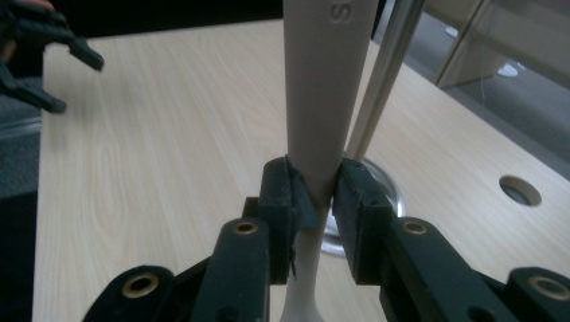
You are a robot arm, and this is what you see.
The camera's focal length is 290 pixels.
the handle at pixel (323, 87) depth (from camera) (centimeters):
7
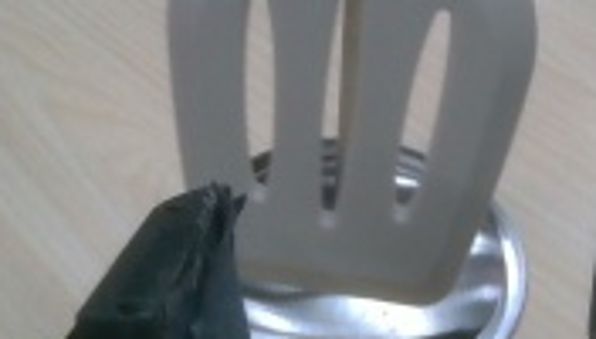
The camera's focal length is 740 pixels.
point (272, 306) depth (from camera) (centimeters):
29
